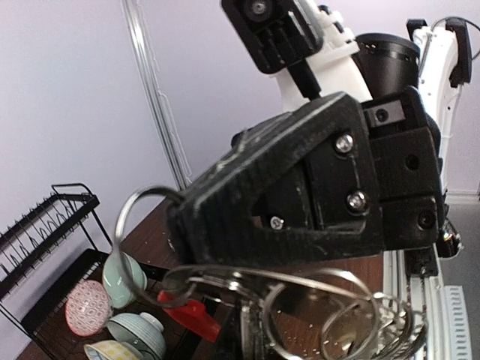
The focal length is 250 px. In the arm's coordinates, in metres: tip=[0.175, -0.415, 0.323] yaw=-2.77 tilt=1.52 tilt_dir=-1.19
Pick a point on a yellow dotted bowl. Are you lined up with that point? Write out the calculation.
Yellow dotted bowl: at (124, 349)
Where the gripper would land, going straight down: (249, 316)
Gap right in the image ≈ -0.226 m
Gap up in the image ≈ 0.082 m (as if seen from straight overhead; perspective puts the point's pixel below the landing spot)
Image right, in the arm's axes = (cos(yaw), sin(yaw)) = (cos(-2.77), sin(-2.77)) = (-0.932, -0.363)
Image up, in the arm's axes = (-sin(yaw), cos(yaw)) = (0.363, -0.932)
Move = gap right × image right + gap up × image up = -0.226 × (-0.932, -0.363) + 0.082 × (0.363, -0.932) = (0.240, 0.006) m
Target = tip + move = (0.175, -0.415) + (0.240, 0.006) = (0.415, -0.409) m
Distance to move = √(0.240² + 0.006²) = 0.240 m
Lined up (within 0.02 m)? 0.240 ≥ 0.02, so no
